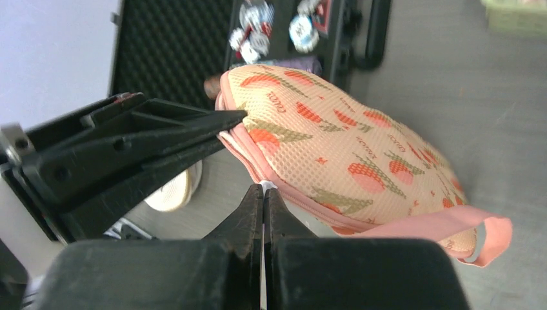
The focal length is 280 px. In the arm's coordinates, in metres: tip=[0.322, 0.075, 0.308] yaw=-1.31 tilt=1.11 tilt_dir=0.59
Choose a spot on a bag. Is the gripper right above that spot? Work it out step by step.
Bag: pixel (348, 164)
Where the gripper would land: (382, 195)
Gap right in the picture ≈ 0.025 m, after correcting for the viewing angle (in raw pixels, the point is left of the landing spot)
Gap up in the picture ≈ 0.020 m
Picture right, in the arm's axes = (cos(yaw), sin(yaw)) = (cos(-1.31), sin(-1.31)) = (0.258, -0.966)
Picture up, in the arm's axes = (-sin(yaw), cos(yaw)) = (0.966, 0.258)
Move = gap right · picture right + gap up · picture up = 0.025 · (0.258, -0.966) + 0.020 · (0.966, 0.258) = (0.026, -0.019) m
New position = tip + move = (0.322, 0.075) + (0.026, -0.019) = (0.348, 0.056) m
Length of the move = √(0.026² + (-0.019)²) = 0.032 m
Lined up (within 0.02 m)? 0.032 ≥ 0.02, so no
